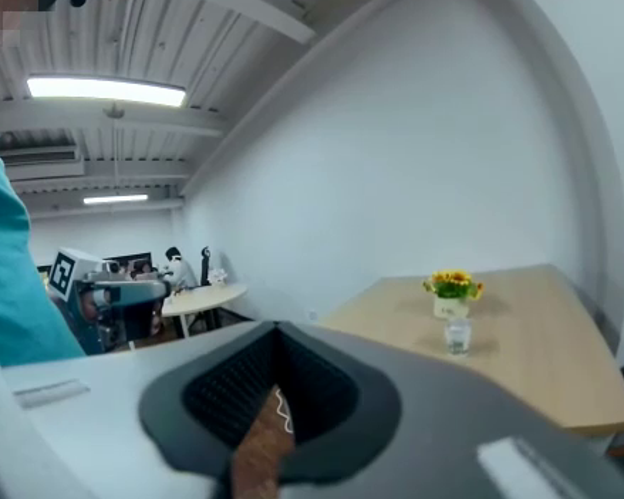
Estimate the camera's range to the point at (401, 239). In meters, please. 1.36
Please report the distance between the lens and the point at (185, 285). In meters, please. 2.76
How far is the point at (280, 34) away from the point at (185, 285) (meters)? 3.30
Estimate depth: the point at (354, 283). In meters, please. 1.66
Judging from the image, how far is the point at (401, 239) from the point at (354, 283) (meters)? 0.50
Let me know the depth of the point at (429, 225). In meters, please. 1.22
